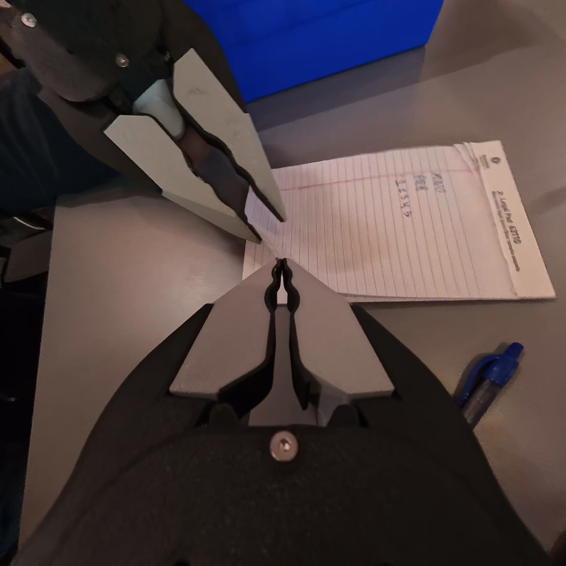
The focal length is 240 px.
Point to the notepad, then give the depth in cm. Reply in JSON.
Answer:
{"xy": [398, 229], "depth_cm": 18.3}

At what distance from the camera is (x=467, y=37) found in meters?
0.23

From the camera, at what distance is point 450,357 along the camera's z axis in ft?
0.49

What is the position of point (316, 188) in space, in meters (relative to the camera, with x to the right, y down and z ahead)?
(0.030, -0.083, 0.209)

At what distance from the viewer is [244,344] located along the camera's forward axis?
0.256 feet

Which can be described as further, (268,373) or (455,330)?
(455,330)

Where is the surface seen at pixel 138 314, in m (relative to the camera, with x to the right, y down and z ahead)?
(-0.124, 0.027, 0.204)

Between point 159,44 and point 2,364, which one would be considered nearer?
point 159,44

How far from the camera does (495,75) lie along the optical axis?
0.21m

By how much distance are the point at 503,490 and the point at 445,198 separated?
0.606 feet

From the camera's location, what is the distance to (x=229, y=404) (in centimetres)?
6.5

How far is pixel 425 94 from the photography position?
22.1 centimetres

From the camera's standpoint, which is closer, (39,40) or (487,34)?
(39,40)

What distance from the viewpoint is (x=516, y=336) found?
14.7 cm

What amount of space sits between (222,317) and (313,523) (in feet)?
0.21

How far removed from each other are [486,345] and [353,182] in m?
0.15

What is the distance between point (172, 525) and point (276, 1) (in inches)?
11.97

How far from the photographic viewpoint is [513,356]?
13.8 cm
